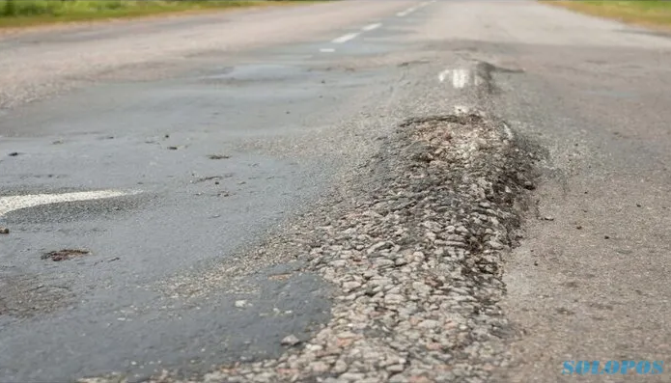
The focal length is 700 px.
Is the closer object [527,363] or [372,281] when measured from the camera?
[527,363]

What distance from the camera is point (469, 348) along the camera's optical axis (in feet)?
7.88

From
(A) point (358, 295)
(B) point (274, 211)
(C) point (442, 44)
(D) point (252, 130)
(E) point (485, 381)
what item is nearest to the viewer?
(E) point (485, 381)

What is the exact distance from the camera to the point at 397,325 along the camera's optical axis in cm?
252

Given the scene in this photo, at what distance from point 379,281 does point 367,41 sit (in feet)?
40.1

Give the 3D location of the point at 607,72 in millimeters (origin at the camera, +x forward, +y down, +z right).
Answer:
(10197, -1733, 3974)

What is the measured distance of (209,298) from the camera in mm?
2853

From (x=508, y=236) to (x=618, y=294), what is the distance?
678 mm

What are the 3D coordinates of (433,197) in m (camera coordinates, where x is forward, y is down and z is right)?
(3.79, 0.03, 0.53)

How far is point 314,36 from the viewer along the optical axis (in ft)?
52.4

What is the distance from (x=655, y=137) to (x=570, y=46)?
8.43m

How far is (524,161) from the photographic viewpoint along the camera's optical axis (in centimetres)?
490

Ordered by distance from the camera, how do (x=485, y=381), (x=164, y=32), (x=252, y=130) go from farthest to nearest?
1. (x=164, y=32)
2. (x=252, y=130)
3. (x=485, y=381)

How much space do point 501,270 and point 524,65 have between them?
820 centimetres

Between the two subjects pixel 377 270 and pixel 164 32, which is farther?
pixel 164 32

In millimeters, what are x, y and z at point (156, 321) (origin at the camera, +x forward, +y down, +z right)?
(2658, 496, -680)

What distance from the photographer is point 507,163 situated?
4.64 m

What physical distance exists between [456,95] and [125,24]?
14.8m

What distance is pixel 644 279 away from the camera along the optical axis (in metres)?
3.10

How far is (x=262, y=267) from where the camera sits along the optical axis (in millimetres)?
3154

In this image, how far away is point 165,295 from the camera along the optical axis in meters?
2.90

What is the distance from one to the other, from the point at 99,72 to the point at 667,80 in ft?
25.7

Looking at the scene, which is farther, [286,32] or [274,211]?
[286,32]
